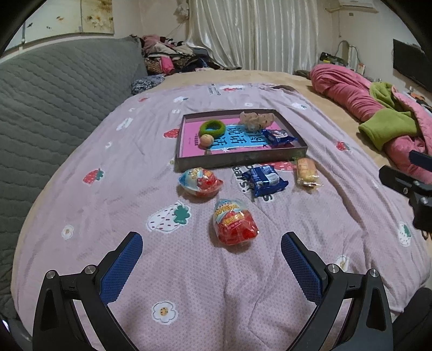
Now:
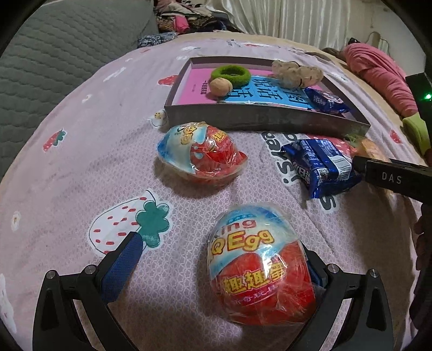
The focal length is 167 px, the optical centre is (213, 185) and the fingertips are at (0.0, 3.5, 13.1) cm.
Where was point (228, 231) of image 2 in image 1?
[222, 206]
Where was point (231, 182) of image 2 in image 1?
[216, 194]
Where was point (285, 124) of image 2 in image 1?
[246, 160]
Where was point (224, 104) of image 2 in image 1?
[210, 154]
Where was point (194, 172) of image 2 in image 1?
[199, 190]
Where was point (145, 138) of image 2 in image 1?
[167, 176]
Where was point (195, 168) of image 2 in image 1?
[199, 188]
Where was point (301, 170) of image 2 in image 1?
[252, 184]
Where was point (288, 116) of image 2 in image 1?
[248, 155]
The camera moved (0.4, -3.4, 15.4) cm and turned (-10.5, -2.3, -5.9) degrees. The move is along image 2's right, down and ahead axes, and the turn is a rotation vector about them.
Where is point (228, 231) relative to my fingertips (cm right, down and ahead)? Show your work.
In image 1: (222, 206)
Lens distortion: small
With the camera's turn undone = (222, 206) rotated by (10.5, 2.3, 5.9) degrees = (228, 176)
Disparity in y = 176 - 231 = -55 px
Pixels from centre = 176 - 185 = -9 px
Depth = (focal length * move down - pixels from centre * move ahead) / disparity = (167 * (-3.4) - (-9) * 15.4) / (-55) = (-567.8 - (-138.6)) / (-55) = -429.2 / (-55) = 7.8 cm
Right of the camera = (x - centre x) * depth / focal length = (228 - 213) * 7.8 / 167 = 0.7 cm
Down from the camera = (y - centre y) * depth / focal length = (231 - 185) * 7.8 / 167 = 2.1 cm
From the fingertips = (right, down, depth) - fingertips = (0.7, 2.1, 7.8) - (0.0, 3.5, 13.1) = (0.7, -1.4, -5.3) cm
Between the fingers? no
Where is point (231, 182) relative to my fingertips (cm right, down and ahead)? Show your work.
In image 1: (216, 194)
Lens distortion: small
With the camera's turn undone = (216, 194) rotated by (10.5, 2.3, 5.9) degrees = (223, 164)
Disparity in y = 164 - 182 = -18 px
Pixels from centre = 164 - 185 = -21 px
Depth = (focal length * move down - pixels from centre * move ahead) / disparity = (167 * (-3.4) - (-21) * 15.4) / (-18) = (-567.8 - (-323.4)) / (-18) = -244.4 / (-18) = 13.6 cm
Right of the camera = (x - centre x) * depth / focal length = (231 - 213) * 13.6 / 167 = 1.5 cm
Down from the camera = (y - centre y) * depth / focal length = (182 - 185) * 13.6 / 167 = -0.2 cm
From the fingertips = (right, down, depth) - fingertips = (1.5, -0.2, 13.6) - (0.0, 3.5, 13.1) = (1.5, -3.7, 0.5) cm
Between the fingers? no
